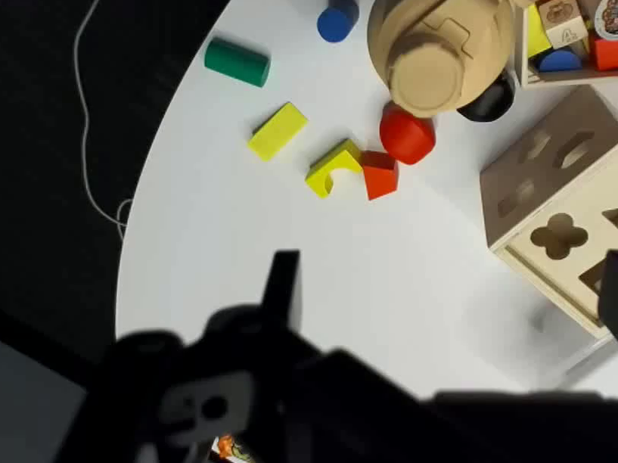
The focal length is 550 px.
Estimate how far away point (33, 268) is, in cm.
182.1
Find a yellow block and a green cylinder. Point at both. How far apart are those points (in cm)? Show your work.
Yellow block: at (277, 131), depth ≈ 59.0 cm
Green cylinder: at (234, 60), depth ≈ 54.8 cm
Difference across the image ≈ 7.4 cm
Depth difference = 59.0 - 54.8 = 4.2 cm
Distance = √(difference across the image² + depth difference²) = √(7.4² + 4.2²) = 8.5 cm
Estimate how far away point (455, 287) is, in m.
0.669
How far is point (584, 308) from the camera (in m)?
0.487
